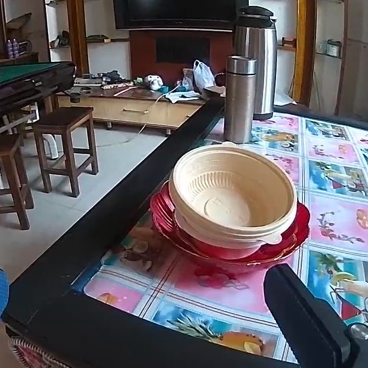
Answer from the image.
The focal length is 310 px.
Query: In the actual world, the slim steel flask seen at (239,98) is how far from the bigger steel thermos seen at (250,64)? Answer in a sentence.
Result: The actual distance between the slim steel flask seen at (239,98) and the bigger steel thermos seen at (250,64) is close to 7.6 cm.
Query: how far away is the slim steel flask seen at (239,98) from the camera in this shot
Answer in a sentence.
Result: The distance from the camera to the slim steel flask seen at (239,98) is 62.6 cm.
Query: does the table seen at (100,328) sit further than 20 cm away from the lens
Result: yes
Query: Pixel (149,249) and the bigger steel thermos seen at (250,64): which of them is farther from the lens? Answer in a sentence.
Result: Between pixel (149,249) and the bigger steel thermos seen at (250,64), the more distant from the lens is the bigger steel thermos seen at (250,64).
Query: Looking at this photo, is pixel (187,31) farther from the camera than pixel (300,7)?
Result: yes
Query: How far from the camera would you say pixel (4,9) is? Answer in a sentence.
Result: In camera coordinates, pixel (4,9) has a depth of 267.1 cm.
